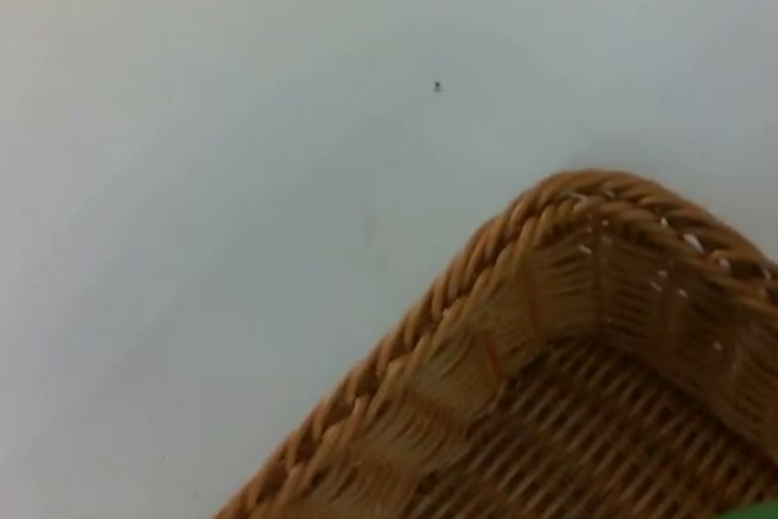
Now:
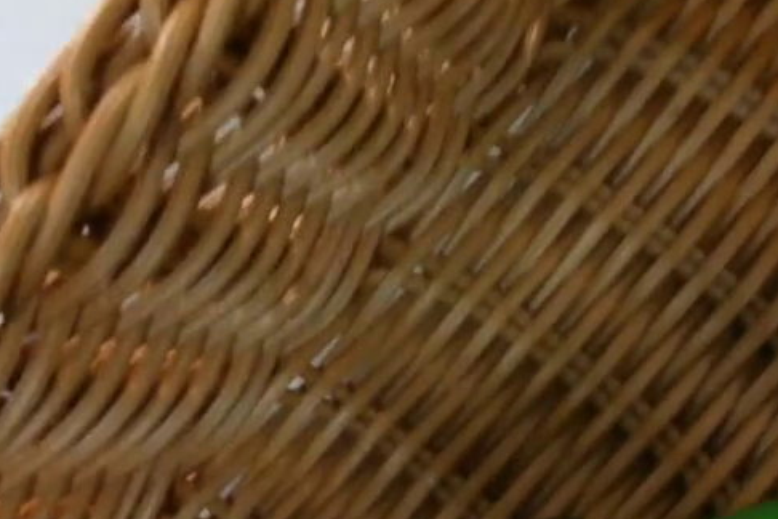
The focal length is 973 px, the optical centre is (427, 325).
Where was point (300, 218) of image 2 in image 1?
[398, 463]
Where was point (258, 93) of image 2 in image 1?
[390, 414]
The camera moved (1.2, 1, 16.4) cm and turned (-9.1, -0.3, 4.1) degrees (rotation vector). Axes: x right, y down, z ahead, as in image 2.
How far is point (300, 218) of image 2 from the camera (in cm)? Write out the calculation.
Same point in image 1: (398, 463)
Lens distortion: small
With the camera's turn undone = (398, 463) rotated by (9.1, 0.3, -4.1) degrees = (408, 309)
Disparity in x = 408 - 300 = 108 px
Pixels from centre = 408 - 427 = -19 px
Depth = (focal length * move right - pixels from centre * move ahead) / disparity = (973 * 1.2 - (-19) * 16.4) / 108 = (1167.6 - (-311.6)) / 108 = 1479.2 / 108 = 13.7 cm
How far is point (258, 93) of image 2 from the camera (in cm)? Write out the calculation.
Same point in image 1: (390, 414)
Lens distortion: small
With the camera's turn undone = (390, 414) rotated by (9.1, 0.3, -4.1) degrees = (396, 261)
Disparity in y = 261 - 93 = 168 px
Pixels from centre = 261 - 325 = -64 px
Depth = (focal length * move down - pixels from centre * move ahead) / disparity = (973 * 1 - (-64) * 16.4) / 168 = (973 - (-1049.6)) / 168 = 2022.6 / 168 = 12.0 cm
